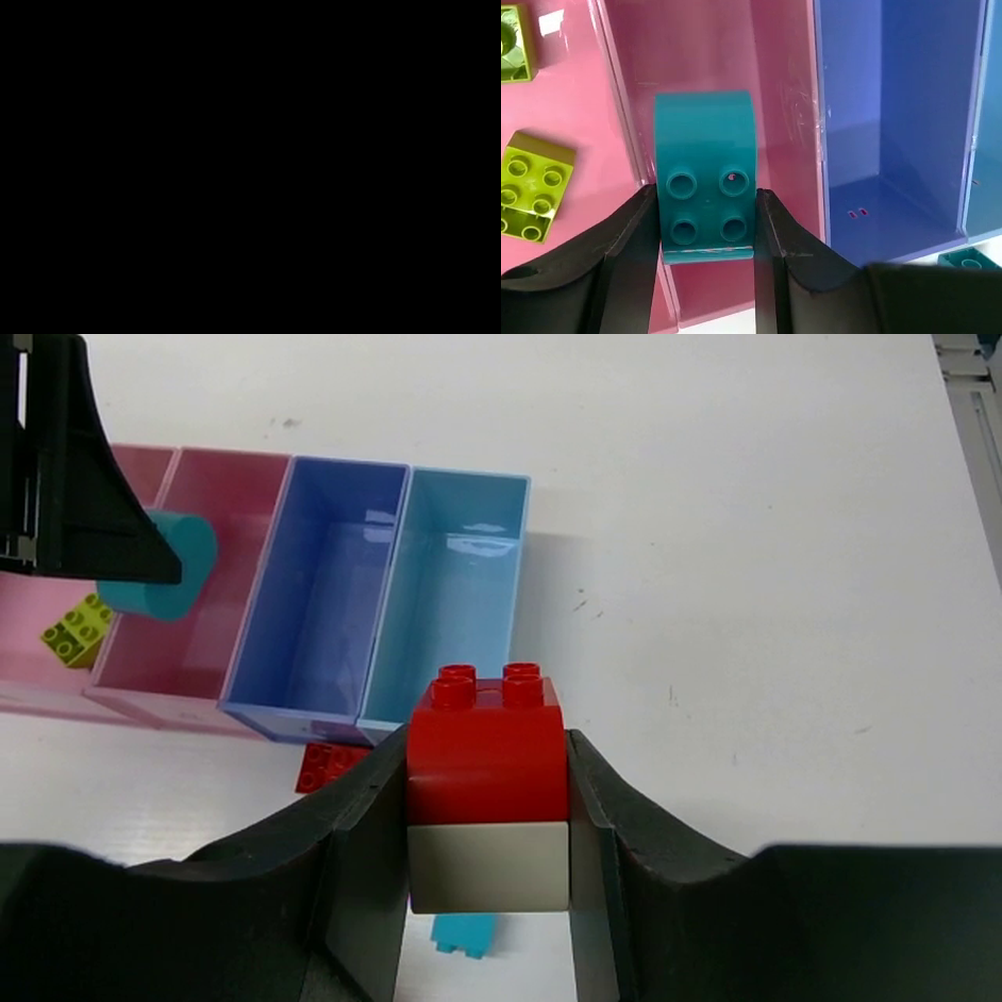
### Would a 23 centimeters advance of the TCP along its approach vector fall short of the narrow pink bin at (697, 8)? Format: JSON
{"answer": false}

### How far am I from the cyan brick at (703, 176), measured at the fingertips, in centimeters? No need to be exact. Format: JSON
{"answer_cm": 2}

